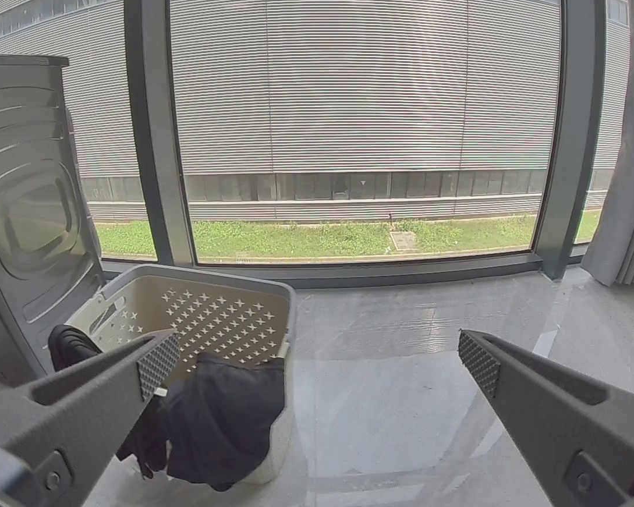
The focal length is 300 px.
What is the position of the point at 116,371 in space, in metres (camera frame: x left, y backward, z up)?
(0.054, -0.074, -0.035)

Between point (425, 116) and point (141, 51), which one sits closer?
point (141, 51)

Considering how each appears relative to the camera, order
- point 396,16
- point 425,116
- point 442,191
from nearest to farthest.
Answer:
1. point 396,16
2. point 425,116
3. point 442,191

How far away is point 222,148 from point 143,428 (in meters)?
0.826

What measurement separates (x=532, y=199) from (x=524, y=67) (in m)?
0.532

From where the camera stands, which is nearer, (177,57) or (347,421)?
(347,421)

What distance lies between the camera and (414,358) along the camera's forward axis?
2.768 feet

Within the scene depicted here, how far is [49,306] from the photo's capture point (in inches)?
24.20

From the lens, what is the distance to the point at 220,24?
2.386ft

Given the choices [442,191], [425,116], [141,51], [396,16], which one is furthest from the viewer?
[442,191]

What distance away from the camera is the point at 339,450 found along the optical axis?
0.625m

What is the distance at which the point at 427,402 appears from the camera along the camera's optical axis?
28.20 inches

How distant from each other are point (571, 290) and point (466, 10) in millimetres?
1118

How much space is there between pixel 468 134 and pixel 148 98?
105.4cm

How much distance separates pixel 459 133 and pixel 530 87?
34.3cm

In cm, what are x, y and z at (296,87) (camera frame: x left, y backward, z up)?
(6.4, -84.5, 51.5)

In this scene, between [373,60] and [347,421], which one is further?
[373,60]

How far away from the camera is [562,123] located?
884mm

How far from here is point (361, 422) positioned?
2.242 ft

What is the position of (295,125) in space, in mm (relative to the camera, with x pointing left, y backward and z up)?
(70, -910, 409)

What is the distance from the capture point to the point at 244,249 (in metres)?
1.148

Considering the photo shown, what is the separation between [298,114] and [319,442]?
89.9 centimetres

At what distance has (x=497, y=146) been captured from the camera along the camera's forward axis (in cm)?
96.4
